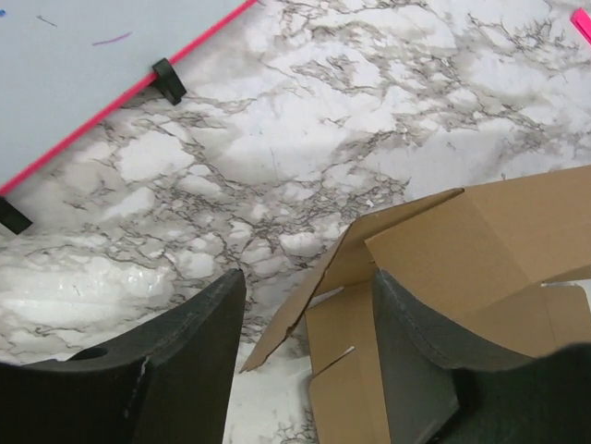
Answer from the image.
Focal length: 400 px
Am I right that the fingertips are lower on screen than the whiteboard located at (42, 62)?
Yes.

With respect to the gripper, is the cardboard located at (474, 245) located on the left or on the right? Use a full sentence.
Horizontally, the cardboard located at (474, 245) is offset from the gripper to the right.

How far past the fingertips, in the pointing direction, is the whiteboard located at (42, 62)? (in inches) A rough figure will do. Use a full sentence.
To be level with the whiteboard located at (42, 62), the gripper must still advance 6 in.

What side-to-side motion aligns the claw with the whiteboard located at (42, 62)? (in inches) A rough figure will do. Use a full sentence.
The lateral offset of the whiteboard located at (42, 62) from the gripper fingertips is 7 in to the left.

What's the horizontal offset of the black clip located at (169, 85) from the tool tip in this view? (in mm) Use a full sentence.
The horizontal offset in the image from the tool tip to the black clip located at (169, 85) is 117 mm to the left.

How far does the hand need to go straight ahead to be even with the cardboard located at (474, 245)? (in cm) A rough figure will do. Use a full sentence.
Along the gripper's pointing direction, the cardboard located at (474, 245) lies ahead of the fingertips by 3 cm.

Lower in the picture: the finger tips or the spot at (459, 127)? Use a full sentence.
The finger tips are lower in the picture.

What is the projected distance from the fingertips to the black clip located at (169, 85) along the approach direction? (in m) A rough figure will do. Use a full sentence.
The along-axis distance from the fingertips to the black clip located at (169, 85) works out to 0.21 m.

